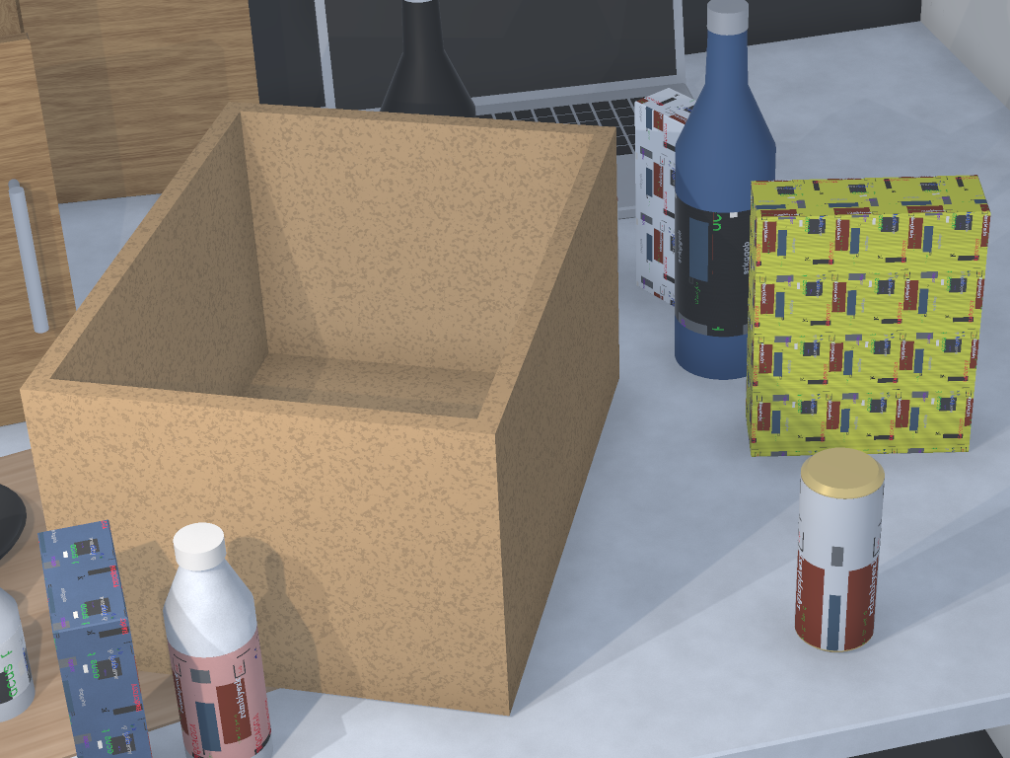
the spot at (1000, 568) camera range: 152cm
the box seen at (864, 314) camera range: 157cm
the spot at (525, 45) camera range: 211cm
the bottle seen at (215, 651) camera range: 131cm
the can seen at (838, 549) camera range: 140cm
